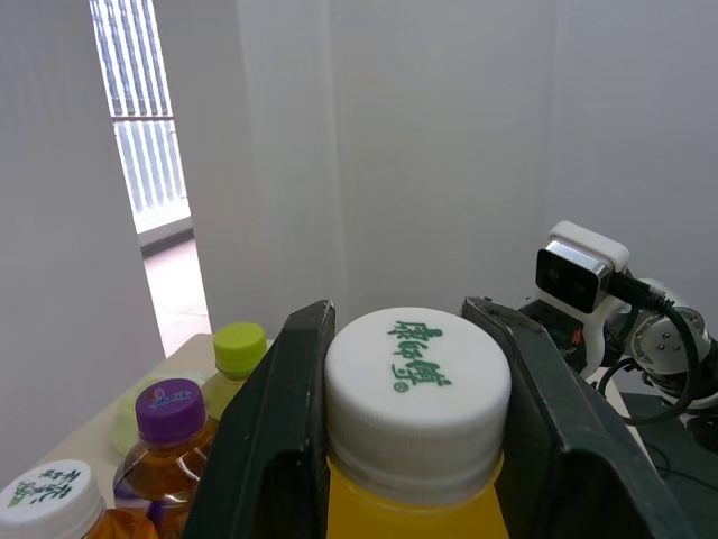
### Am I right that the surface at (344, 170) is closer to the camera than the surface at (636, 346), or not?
no

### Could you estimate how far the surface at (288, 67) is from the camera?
~92.8 cm

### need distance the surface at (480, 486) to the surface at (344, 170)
~103.5 cm

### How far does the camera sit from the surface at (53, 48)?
~79.3 cm

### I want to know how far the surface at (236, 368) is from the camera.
~24.2 cm

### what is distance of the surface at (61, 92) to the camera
~80.7 cm

